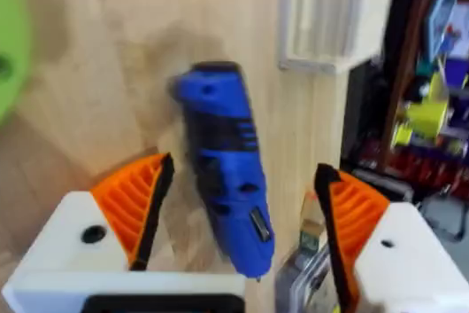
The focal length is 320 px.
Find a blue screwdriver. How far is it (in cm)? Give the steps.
Location: (220, 157)
Opposite edges: (197, 178), (260, 162)
Size in pixels = √((260 − 197)² + (178 − 162)²) = 65 px
Physical size ≈ 4.7 cm
Depth = focal length × physical size ÷ size in pixels = 320 × 4.7 ÷ 65 = 23.1 cm
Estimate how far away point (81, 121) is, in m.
0.161
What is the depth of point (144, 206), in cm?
17.0
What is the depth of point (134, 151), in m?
0.192
